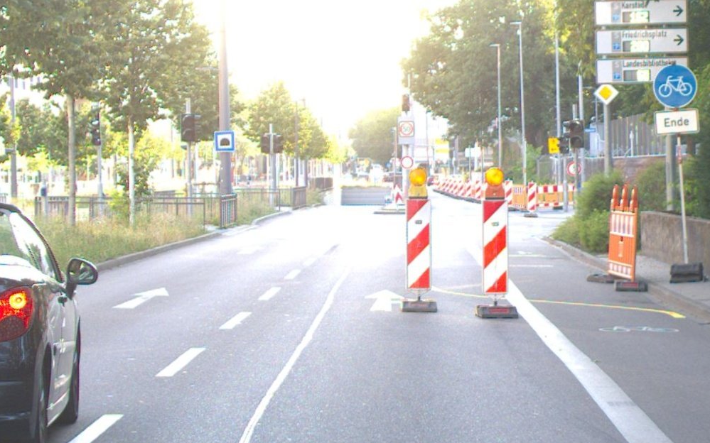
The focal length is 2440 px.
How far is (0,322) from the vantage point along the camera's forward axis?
10943 millimetres

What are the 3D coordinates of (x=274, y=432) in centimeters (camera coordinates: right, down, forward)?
(-47, 123, 1426)

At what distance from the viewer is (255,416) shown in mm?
15203

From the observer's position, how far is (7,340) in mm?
11248

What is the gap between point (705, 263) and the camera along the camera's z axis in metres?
36.8

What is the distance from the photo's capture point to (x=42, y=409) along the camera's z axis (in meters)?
11.2

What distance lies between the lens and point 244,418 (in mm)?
15056

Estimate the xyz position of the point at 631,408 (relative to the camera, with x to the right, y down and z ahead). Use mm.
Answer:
(1793, 1208, 15757)

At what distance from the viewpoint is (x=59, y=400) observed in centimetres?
1184

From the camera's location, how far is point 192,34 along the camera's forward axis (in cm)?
5546

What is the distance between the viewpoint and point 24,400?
11116mm
